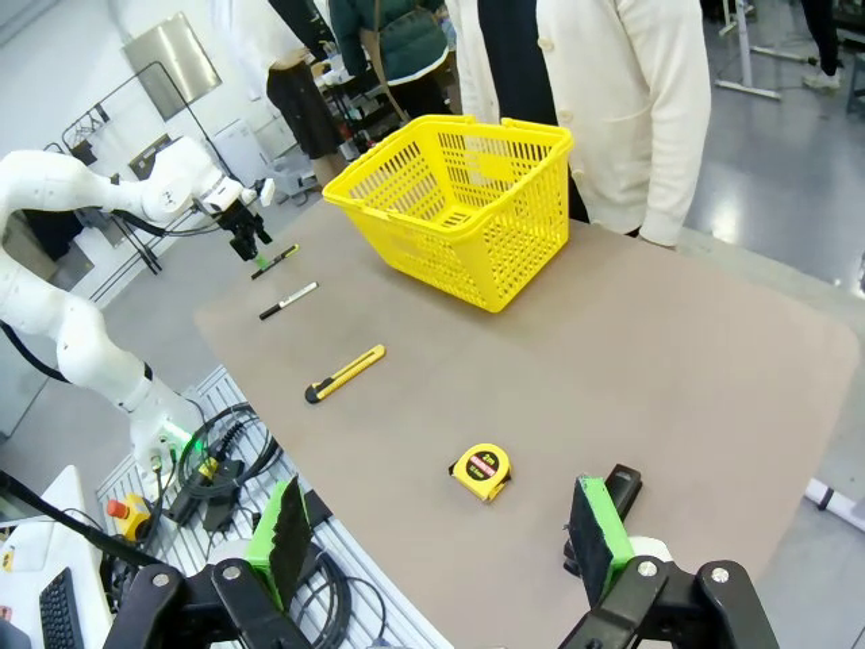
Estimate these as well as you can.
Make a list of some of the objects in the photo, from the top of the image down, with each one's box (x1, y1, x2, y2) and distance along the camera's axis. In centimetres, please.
1. metal clothes rack: [61, 61, 235, 295], 314.3 cm
2. yellow plastic basket: [323, 116, 573, 312], 90.7 cm
3. black and yellow pen: [304, 345, 385, 404], 73.0 cm
4. yellow tape measure: [449, 443, 512, 502], 53.3 cm

